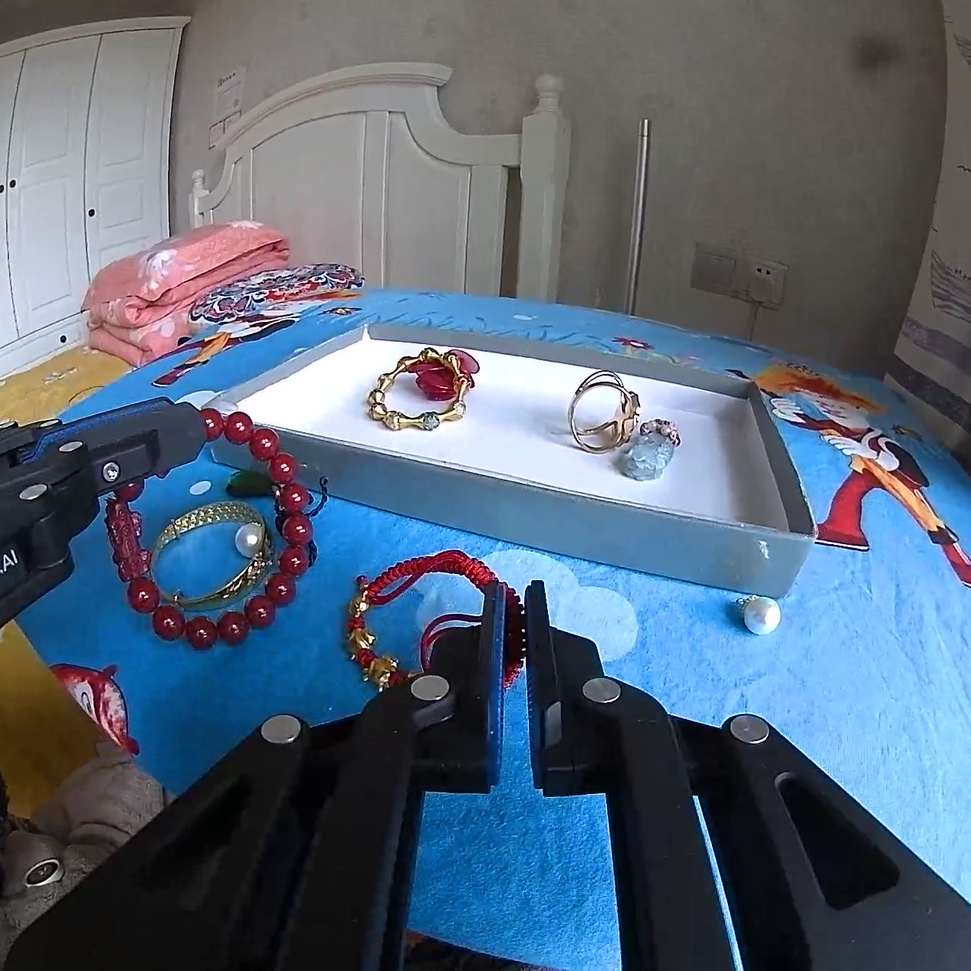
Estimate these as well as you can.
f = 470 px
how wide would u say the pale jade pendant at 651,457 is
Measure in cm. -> Probably around 2.4 cm.
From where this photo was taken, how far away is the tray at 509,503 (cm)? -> The camera is 17.5 cm from the tray at 509,503.
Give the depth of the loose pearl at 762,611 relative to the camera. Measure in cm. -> Around 14.7 cm.
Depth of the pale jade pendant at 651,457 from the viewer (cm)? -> It's roughly 22.4 cm from the lens.
